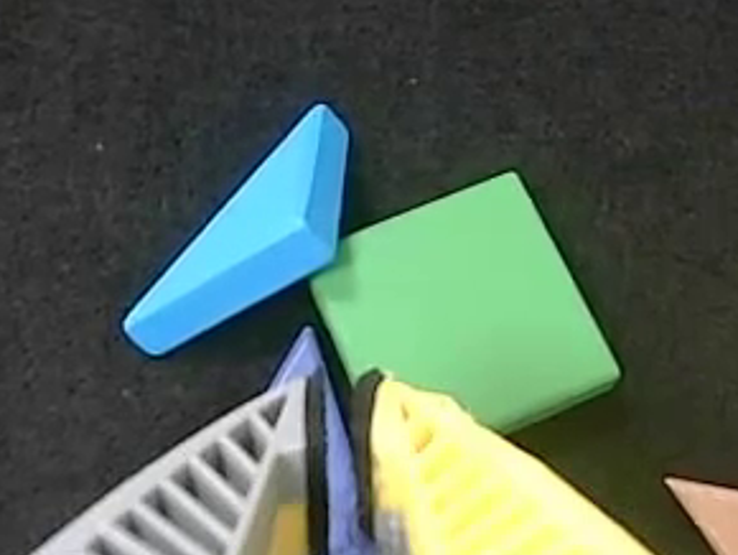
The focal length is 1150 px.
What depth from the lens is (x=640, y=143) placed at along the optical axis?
0.615 feet

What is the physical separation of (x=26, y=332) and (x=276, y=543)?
0.08 metres

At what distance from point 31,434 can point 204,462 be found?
66 mm

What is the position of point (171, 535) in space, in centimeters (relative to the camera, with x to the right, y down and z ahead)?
(-1.7, 2.3, 10.4)

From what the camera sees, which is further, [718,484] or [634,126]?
[634,126]

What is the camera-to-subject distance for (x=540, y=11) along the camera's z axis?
0.647 ft

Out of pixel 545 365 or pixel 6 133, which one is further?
pixel 6 133

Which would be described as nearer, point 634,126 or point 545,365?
point 545,365

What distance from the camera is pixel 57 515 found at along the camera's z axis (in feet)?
0.55

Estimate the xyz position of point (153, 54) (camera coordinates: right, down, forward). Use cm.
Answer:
(-3.6, -3.8, 19.5)

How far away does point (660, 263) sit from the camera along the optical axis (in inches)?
7.10

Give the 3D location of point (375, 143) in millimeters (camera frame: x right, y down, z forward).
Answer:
(1, -22, 188)

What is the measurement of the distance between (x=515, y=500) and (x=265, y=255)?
0.07 m

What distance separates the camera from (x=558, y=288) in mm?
168

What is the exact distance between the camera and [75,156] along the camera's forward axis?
188mm

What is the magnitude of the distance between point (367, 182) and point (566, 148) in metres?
0.03

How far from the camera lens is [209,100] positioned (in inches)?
7.55

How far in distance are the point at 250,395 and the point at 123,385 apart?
0.76 inches

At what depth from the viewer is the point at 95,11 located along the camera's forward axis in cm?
19.9

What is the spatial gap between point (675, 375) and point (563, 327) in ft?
0.07

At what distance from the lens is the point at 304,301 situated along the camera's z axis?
177 millimetres
